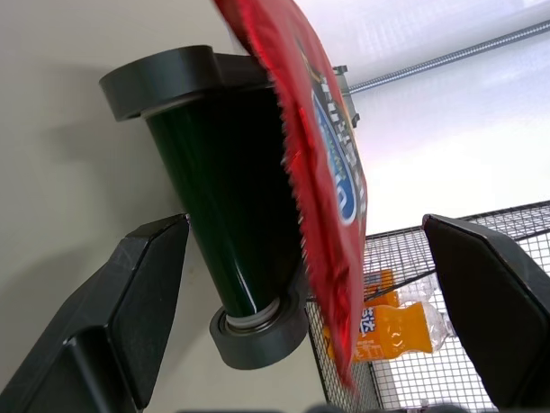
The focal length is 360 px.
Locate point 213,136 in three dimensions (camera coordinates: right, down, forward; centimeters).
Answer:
(-2.1, -2.4, 12.4)

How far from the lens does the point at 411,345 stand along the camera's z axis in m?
0.382

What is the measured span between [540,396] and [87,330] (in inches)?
3.18

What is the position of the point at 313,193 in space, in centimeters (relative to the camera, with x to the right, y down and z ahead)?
(0.9, -0.3, 8.3)

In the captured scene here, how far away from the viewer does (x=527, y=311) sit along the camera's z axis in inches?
2.50

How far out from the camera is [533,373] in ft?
0.206

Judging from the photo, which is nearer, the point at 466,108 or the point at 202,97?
the point at 202,97

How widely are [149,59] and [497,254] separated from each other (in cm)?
10.4

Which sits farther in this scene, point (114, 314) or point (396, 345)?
point (396, 345)

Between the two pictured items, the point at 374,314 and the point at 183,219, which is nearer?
the point at 183,219

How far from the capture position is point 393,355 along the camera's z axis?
0.386 m

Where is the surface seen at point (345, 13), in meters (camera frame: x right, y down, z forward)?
(0.152, -0.420, 0.764)

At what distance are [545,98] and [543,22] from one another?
0.478 feet

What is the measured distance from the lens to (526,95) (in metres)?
0.707

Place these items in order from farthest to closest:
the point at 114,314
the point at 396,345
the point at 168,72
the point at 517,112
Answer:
the point at 517,112
the point at 396,345
the point at 168,72
the point at 114,314

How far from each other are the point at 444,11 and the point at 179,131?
81.0cm

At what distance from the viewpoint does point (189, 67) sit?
0.110 m

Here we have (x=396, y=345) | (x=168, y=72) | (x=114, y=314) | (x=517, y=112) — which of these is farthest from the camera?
(x=517, y=112)

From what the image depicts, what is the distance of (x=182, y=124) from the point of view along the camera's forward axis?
0.117m

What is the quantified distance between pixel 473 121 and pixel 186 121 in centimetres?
79.4

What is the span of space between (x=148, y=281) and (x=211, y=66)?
2.97 inches

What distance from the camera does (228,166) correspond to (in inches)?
5.02

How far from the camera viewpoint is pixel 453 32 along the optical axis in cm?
73.0
